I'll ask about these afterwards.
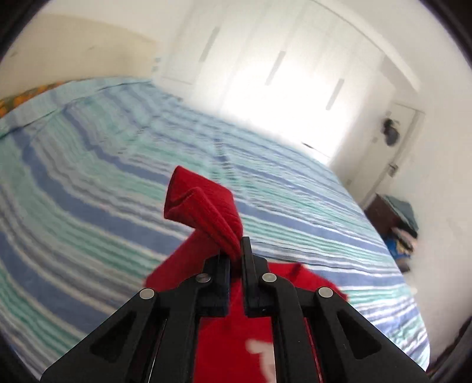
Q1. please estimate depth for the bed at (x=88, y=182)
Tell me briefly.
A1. The depth is 33.4 cm.

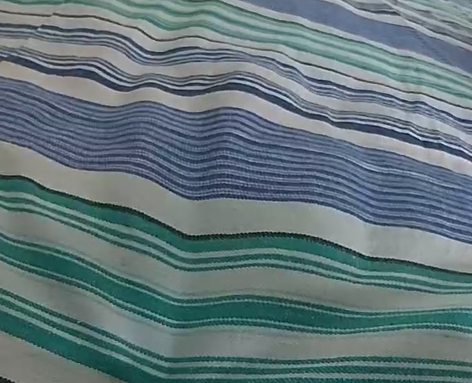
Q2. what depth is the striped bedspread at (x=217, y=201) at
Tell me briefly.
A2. About 13.5 cm.

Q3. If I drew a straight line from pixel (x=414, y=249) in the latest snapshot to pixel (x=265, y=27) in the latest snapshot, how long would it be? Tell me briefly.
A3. Somewhere around 18.3 cm.

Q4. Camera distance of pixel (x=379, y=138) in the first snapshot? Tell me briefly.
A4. Close to 238.6 cm.

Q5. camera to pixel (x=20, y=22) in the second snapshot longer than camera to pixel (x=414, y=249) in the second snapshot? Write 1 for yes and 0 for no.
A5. 1

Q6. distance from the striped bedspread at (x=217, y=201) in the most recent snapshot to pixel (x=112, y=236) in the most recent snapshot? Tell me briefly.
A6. Looks like 3.4 cm.

